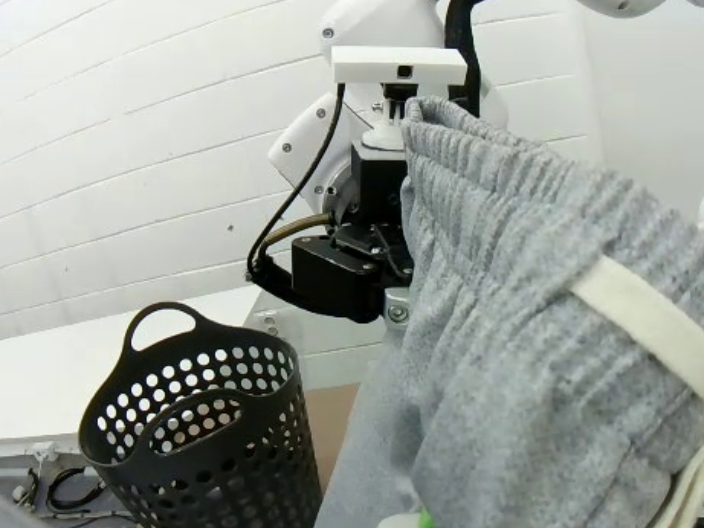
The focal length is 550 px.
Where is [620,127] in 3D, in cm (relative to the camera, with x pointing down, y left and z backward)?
(-42.7, -80.9, -150.9)

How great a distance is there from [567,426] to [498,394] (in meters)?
0.01

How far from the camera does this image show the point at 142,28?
1524mm

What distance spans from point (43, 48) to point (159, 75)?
45.7 centimetres

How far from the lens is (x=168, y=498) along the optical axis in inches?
16.87

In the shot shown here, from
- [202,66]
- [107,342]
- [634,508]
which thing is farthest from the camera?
[202,66]

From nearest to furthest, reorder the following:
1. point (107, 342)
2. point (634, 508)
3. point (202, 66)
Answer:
1. point (634, 508)
2. point (107, 342)
3. point (202, 66)

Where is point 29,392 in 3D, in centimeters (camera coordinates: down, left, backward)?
(27.0, 71.1, -104.8)

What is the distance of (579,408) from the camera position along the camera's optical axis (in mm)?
70

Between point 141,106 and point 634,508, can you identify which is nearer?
point 634,508

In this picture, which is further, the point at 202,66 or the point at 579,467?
the point at 202,66

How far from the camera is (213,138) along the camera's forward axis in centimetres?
161.5

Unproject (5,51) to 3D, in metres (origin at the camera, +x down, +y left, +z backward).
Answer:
(-0.755, 1.190, -1.545)

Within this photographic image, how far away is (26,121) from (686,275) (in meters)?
2.00

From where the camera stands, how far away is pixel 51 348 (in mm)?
1260

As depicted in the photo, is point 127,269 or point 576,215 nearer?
point 576,215

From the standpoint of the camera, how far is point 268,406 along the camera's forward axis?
1.538 ft

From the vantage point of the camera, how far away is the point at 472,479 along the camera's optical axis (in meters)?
0.08

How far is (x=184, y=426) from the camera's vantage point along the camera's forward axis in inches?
24.38

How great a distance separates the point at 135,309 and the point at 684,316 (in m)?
1.90

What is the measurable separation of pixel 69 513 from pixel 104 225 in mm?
1162

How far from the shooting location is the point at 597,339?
0.07 metres

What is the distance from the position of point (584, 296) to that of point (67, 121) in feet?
6.19
